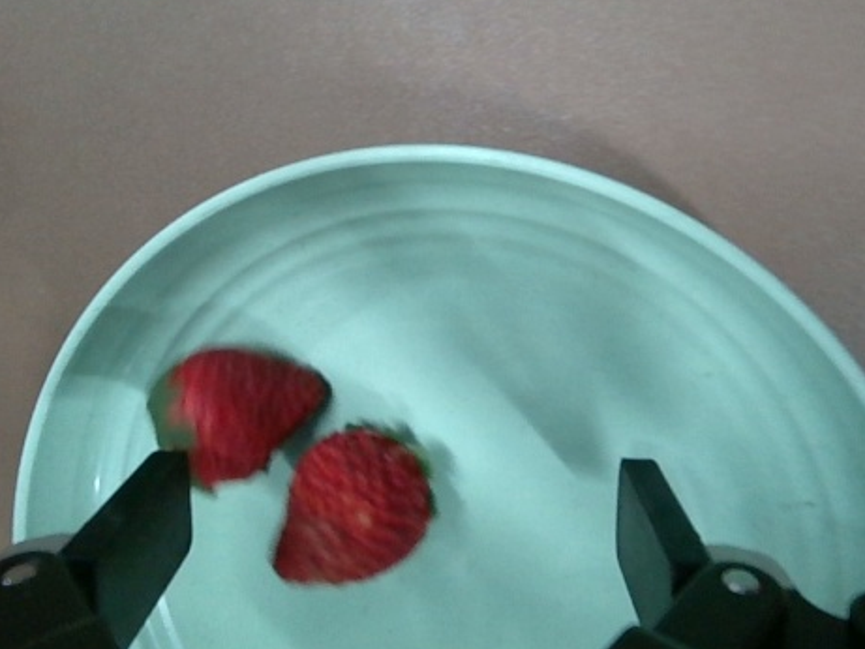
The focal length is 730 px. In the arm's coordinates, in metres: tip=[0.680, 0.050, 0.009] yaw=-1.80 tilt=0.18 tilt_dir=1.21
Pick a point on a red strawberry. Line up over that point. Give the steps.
Red strawberry: at (359, 507)
Spot straight below the gripper: (404, 498)
Offset right in the picture ≈ -0.006 m
Offset up in the picture ≈ 0.004 m
Picture right, in the arm's axes = (cos(yaw), sin(yaw)) = (cos(-1.80), sin(-1.80)) = (-0.227, -0.974)
Picture up, in the arm's axes = (-sin(yaw), cos(yaw)) = (0.974, -0.227)
Move = offset right × picture right + offset up × picture up = -0.006 × (-0.227, -0.974) + 0.004 × (0.974, -0.227) = (0.005, 0.005) m
Target = tip + move = (0.680, 0.050) + (0.005, 0.005) = (0.685, 0.055) m
Distance to move = √(0.005² + 0.005²) = 0.007 m
Lined up before the move (within 0.02 m)? 0.007 < 0.02, so yes
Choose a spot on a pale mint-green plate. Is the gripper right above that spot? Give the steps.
Pale mint-green plate: at (509, 304)
Spot straight below the gripper: (404, 498)
Offset right in the picture ≈ 0.023 m
Offset up in the picture ≈ 0.043 m
Picture right, in the arm's axes = (cos(yaw), sin(yaw)) = (cos(-1.80), sin(-1.80)) = (-0.227, -0.974)
Picture up, in the arm's axes = (-sin(yaw), cos(yaw)) = (0.974, -0.227)
Move = offset right × picture right + offset up × picture up = 0.023 × (-0.227, -0.974) + 0.043 × (0.974, -0.227) = (0.037, -0.032) m
Target = tip + move = (0.680, 0.050) + (0.037, -0.032) = (0.717, 0.018) m
Distance to move = √(0.037² + (-0.032)²) = 0.049 m
Lined up (within 0.02 m)? 0.049 ≥ 0.02, so no
